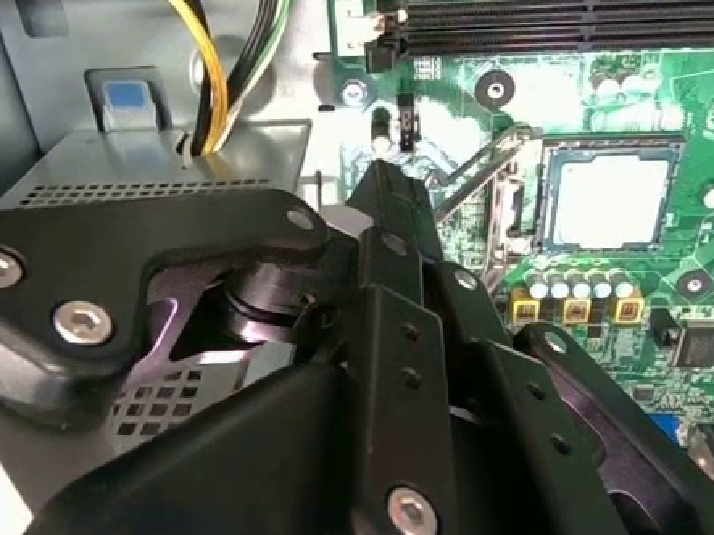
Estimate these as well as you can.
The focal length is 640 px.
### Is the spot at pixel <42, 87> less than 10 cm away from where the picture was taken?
No.

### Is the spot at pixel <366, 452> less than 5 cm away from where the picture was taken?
No.

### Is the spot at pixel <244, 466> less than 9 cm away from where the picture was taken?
Yes.

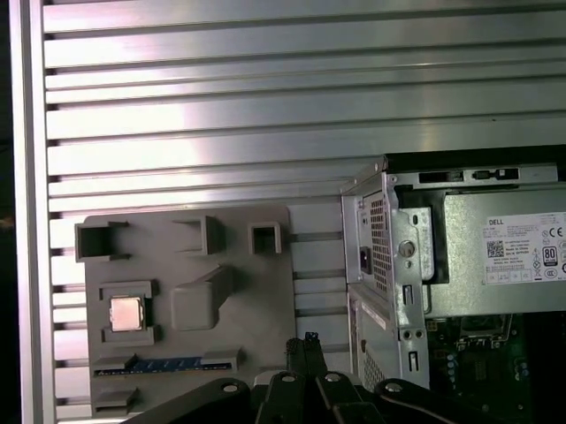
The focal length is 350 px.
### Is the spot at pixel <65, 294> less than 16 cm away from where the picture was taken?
No.

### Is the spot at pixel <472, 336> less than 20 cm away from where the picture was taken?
No.

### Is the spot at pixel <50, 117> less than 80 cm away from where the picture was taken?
Yes.

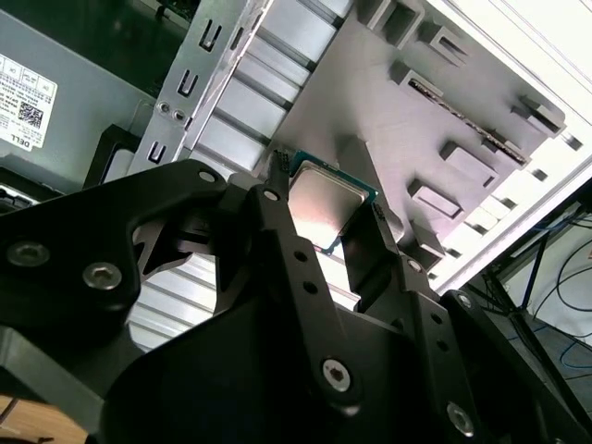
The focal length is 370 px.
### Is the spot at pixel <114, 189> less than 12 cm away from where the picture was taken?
Yes.

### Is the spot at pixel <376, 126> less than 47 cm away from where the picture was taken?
Yes.

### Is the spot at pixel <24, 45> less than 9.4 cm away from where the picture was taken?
No.

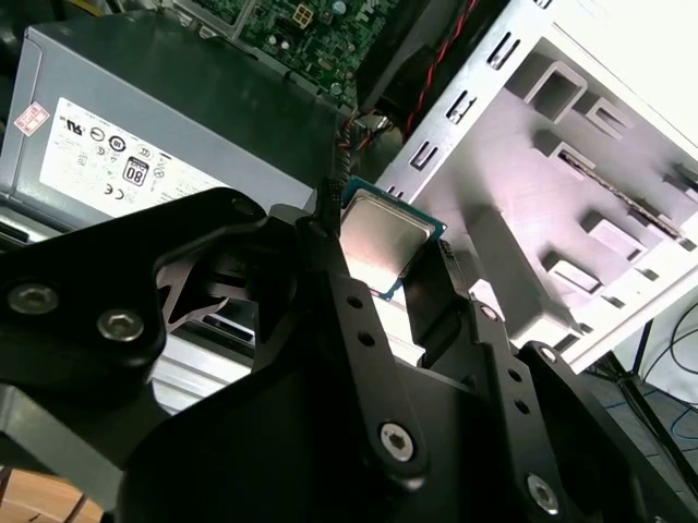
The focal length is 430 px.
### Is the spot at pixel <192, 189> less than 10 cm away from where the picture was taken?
No.

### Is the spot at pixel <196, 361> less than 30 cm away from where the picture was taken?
Yes.

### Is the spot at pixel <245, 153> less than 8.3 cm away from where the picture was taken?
No.

